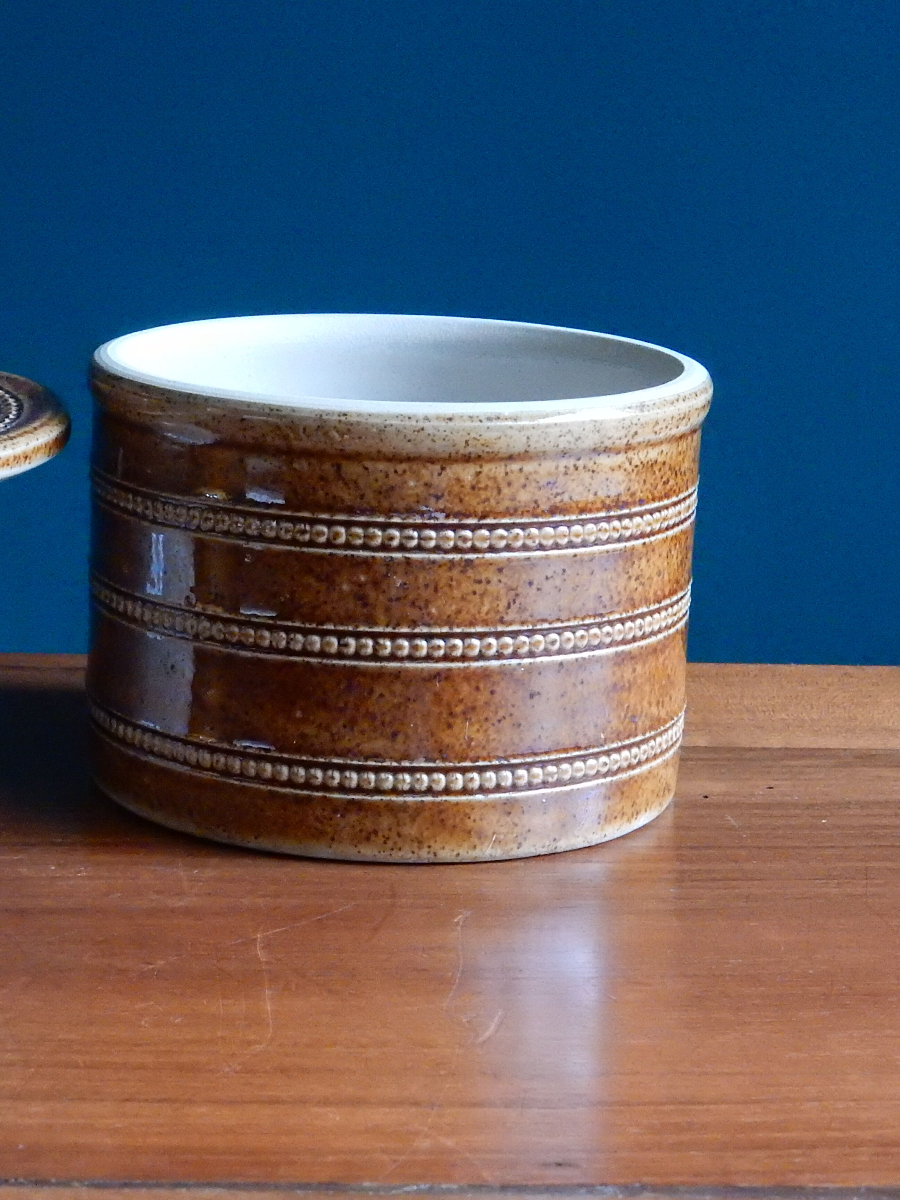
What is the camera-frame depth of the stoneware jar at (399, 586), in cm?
66.5
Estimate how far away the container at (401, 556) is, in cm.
66.5
